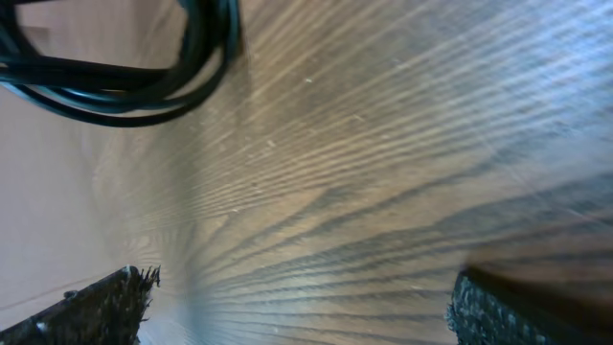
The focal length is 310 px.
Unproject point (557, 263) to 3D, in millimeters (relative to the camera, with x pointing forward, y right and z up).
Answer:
(79, 65, -24)

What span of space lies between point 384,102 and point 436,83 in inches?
0.74

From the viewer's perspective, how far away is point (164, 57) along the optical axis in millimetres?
245

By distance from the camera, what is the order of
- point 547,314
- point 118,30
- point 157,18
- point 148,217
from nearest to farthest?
point 547,314 < point 157,18 < point 118,30 < point 148,217

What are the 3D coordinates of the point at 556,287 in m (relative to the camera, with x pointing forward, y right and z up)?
(0.080, 0.066, -0.030)

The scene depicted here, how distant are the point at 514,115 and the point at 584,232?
3.2cm

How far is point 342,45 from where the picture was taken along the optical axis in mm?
115

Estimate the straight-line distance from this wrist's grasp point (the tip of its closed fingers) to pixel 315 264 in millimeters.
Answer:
62

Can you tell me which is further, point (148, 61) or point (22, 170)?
point (22, 170)

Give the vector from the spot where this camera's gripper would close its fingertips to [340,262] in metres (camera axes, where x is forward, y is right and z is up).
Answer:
(0.046, 0.017, -0.006)

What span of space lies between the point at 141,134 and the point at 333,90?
11.23 inches

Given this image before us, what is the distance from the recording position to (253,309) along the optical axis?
22.0 centimetres

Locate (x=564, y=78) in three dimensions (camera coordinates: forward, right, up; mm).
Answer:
(71, 60, 21)

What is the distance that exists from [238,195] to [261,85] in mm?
76

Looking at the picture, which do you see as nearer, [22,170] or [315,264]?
[315,264]

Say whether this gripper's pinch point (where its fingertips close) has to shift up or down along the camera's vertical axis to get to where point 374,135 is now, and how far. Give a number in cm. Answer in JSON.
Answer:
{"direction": "up", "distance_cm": 4.8}

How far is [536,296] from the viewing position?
0.084 m

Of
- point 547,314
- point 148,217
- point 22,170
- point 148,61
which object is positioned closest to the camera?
point 547,314

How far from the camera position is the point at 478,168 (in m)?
0.089

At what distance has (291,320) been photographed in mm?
184

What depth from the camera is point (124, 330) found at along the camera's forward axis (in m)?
0.083

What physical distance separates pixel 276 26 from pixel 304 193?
0.078 metres

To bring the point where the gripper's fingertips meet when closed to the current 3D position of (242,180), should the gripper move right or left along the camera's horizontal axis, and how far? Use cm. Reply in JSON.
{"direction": "left", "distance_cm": 3.7}

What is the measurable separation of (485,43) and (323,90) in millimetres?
61

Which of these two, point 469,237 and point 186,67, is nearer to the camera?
point 469,237

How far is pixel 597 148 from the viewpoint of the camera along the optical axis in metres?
0.069

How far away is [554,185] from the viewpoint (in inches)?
3.01
